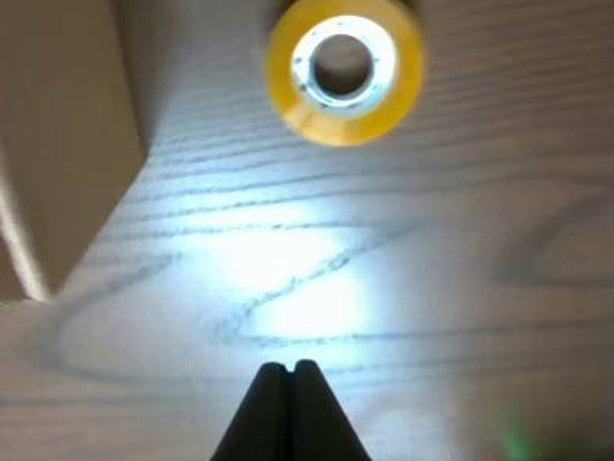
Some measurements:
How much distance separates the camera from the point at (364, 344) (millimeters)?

Depth: 260 millimeters.

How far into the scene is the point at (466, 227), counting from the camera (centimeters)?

About 23.0 centimeters from the camera.

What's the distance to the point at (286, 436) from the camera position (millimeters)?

Roughly 69 millimeters.

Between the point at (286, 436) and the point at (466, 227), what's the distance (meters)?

Best guess: 0.180 meters.

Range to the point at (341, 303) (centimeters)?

Looks like 24.7 centimeters.

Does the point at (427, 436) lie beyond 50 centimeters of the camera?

no

